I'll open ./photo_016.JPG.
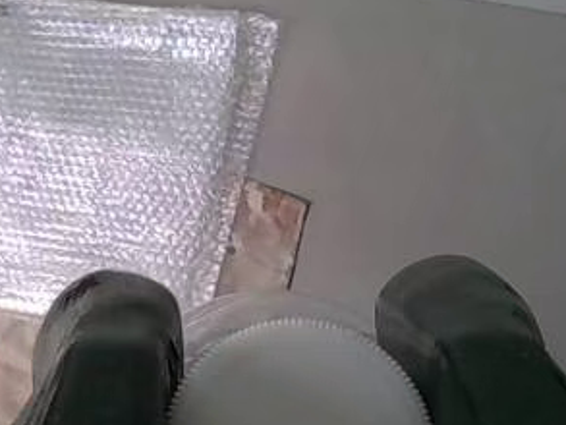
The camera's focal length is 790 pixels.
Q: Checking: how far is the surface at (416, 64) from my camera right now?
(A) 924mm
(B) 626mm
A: (B)
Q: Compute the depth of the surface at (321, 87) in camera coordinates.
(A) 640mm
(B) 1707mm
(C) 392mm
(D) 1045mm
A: (A)
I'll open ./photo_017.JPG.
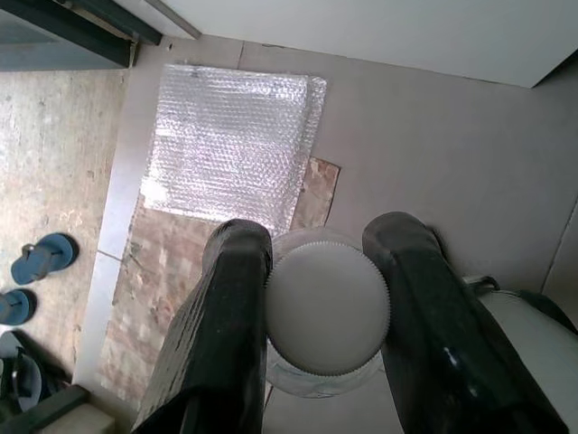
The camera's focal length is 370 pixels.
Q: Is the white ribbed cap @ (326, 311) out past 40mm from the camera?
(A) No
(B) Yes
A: (B)
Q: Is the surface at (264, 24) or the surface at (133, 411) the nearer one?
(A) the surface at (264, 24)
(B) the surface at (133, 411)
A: (A)
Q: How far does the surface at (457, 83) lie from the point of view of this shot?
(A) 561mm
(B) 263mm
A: (A)
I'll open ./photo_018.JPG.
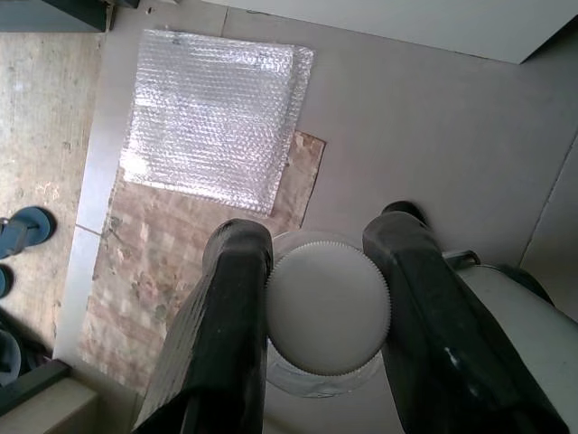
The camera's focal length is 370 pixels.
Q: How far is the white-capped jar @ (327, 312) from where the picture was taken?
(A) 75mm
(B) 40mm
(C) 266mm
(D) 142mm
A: (A)
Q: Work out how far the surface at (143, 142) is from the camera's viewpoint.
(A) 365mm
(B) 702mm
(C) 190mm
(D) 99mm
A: (B)
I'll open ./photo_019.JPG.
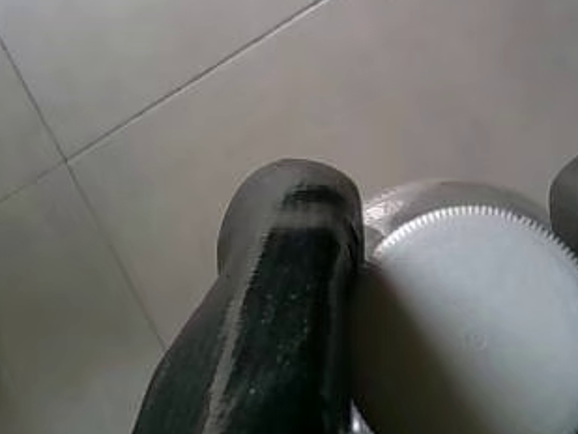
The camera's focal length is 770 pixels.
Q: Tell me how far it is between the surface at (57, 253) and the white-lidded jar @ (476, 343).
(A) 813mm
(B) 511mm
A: (A)
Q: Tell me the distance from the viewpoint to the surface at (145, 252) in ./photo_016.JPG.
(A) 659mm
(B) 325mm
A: (A)
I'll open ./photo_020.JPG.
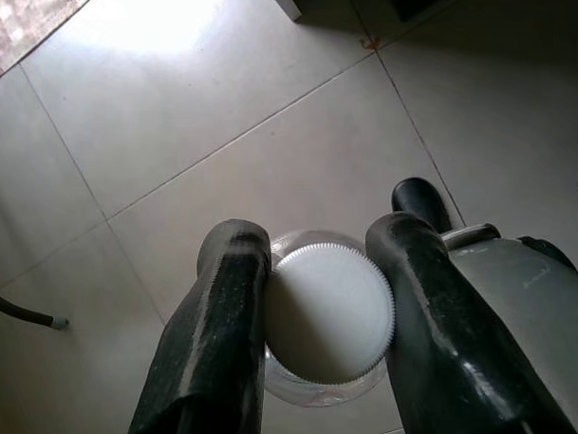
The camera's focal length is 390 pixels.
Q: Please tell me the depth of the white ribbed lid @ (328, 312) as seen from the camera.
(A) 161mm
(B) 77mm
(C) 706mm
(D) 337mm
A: (B)
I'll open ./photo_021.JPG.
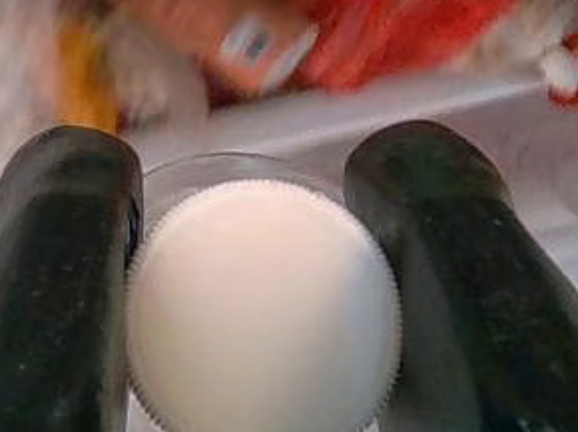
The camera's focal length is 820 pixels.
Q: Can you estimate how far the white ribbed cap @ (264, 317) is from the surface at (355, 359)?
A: 10mm
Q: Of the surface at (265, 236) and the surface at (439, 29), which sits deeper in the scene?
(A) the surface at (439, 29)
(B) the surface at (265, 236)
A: (A)
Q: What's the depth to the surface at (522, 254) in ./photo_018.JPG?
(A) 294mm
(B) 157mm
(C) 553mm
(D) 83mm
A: (C)
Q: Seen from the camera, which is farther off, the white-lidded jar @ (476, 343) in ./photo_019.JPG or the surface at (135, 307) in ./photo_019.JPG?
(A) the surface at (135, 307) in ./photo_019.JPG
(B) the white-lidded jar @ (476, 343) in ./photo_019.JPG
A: (A)
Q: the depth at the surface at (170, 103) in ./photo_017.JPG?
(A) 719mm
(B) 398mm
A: (A)
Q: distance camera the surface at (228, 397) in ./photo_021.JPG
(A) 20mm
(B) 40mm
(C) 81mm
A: (C)
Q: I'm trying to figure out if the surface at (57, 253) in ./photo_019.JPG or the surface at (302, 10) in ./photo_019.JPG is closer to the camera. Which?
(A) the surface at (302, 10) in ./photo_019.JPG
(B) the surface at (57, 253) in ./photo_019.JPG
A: (A)
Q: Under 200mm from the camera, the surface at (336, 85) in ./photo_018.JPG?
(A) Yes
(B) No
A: (B)
